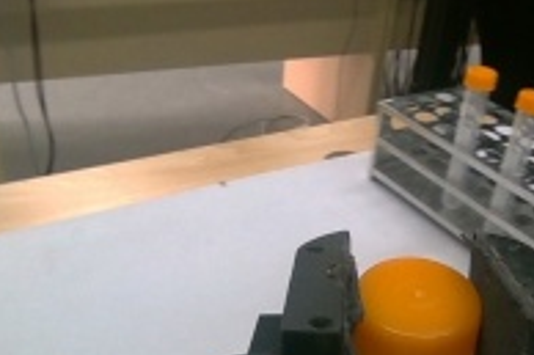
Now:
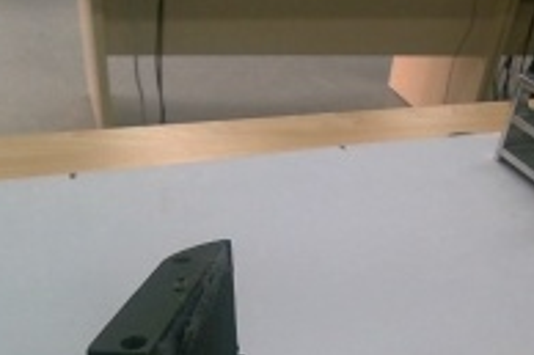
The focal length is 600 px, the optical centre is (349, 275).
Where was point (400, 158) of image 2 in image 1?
[279, 188]
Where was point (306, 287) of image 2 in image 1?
[195, 332]
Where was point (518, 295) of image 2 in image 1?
hidden
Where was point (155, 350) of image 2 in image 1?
on the gripper
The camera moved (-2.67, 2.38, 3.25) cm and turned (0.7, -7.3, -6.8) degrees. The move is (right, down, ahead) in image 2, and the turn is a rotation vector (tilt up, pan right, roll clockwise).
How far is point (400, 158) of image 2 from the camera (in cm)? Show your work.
Same point in image 1: (279, 188)
Lens distortion: small
With the camera's turn undone = (279, 188) rotated by (-0.7, 7.3, 6.8) degrees = (366, 193)
Disparity in y = 193 - 158 = 35 px
Pixels from centre = 193 - 275 = -82 px
Depth = (focal length * move down - pixels from centre * move ahead) / disparity = (600 * 2.38 - (-82) * 3.25) / 35 = (1428 - (-266.5)) / 35 = 1694.5 / 35 = 48.4 cm
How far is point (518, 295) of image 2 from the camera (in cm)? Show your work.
Same point in image 1: hidden, so can't triangulate
Depth by eye: about 36.2 cm
